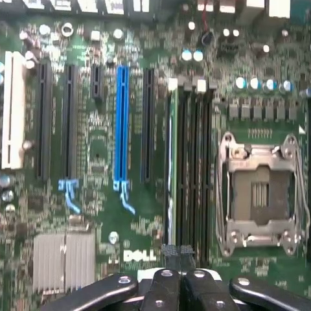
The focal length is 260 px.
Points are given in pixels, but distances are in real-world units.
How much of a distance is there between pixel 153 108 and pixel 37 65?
0.095 metres

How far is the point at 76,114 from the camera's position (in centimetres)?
20.6

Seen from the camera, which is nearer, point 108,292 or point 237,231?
point 108,292

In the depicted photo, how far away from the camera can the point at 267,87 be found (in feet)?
0.683

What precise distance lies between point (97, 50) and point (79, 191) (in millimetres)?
115

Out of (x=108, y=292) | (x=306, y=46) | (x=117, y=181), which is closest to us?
(x=108, y=292)

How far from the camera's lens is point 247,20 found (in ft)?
0.677

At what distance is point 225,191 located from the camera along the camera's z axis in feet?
0.684

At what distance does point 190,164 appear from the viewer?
0.207 m

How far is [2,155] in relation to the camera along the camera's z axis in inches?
7.43

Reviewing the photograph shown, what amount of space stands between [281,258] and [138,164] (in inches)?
5.75

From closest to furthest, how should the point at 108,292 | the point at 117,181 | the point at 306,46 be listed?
the point at 108,292 < the point at 117,181 < the point at 306,46

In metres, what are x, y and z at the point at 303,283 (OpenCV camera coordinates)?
(0.128, 0.111, 0.213)

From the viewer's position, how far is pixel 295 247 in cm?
21.2

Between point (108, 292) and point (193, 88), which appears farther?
point (193, 88)

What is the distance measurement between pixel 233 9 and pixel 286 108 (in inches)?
3.62

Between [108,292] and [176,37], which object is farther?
[176,37]

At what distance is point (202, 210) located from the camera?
0.678ft

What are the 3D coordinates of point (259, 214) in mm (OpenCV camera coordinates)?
(87, 50, 209)

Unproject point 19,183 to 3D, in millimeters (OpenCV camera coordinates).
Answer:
(-106, 22, 202)

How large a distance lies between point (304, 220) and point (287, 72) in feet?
0.423

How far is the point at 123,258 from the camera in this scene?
205 mm

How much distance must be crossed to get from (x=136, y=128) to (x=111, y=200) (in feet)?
0.201
